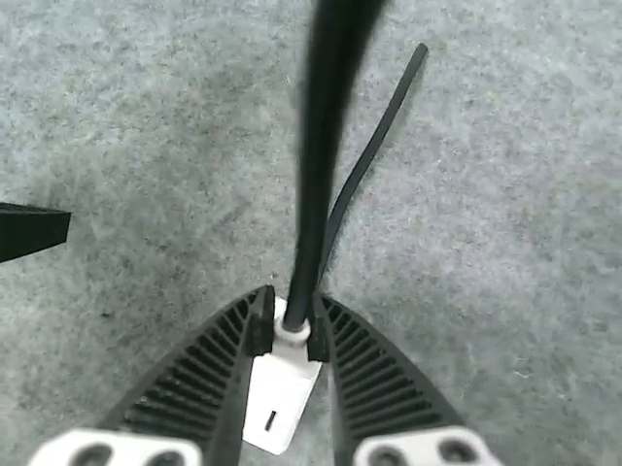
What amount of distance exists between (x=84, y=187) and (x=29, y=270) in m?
0.043

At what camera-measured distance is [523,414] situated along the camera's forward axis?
16.3 cm

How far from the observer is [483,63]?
0.682 ft

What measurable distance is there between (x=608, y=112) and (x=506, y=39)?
0.057m

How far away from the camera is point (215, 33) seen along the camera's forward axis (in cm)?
22.5

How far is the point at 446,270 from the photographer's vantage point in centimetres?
18.1

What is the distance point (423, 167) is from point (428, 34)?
0.071 metres

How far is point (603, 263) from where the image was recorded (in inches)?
6.98

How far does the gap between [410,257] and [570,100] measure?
0.105 metres

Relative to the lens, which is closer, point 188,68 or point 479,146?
point 479,146

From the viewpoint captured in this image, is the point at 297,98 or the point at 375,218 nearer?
the point at 375,218

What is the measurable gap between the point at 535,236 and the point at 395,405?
0.126m

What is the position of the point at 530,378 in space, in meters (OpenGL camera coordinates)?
(0.079, -0.055, -0.167)

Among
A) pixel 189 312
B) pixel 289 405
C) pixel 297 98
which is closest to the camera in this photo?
pixel 289 405

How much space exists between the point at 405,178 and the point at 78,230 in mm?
149

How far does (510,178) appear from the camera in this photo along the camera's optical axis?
191 mm

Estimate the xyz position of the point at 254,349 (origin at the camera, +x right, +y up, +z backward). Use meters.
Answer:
(-0.017, -0.030, -0.114)

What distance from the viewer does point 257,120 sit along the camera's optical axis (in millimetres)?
208

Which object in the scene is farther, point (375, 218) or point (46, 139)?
point (46, 139)

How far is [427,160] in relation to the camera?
19.6cm

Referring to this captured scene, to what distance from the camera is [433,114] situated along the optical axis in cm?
20.2

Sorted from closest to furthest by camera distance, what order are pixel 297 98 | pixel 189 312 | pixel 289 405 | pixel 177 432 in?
1. pixel 177 432
2. pixel 289 405
3. pixel 189 312
4. pixel 297 98

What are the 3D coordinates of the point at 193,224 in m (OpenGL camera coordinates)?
(-0.056, 0.004, -0.195)
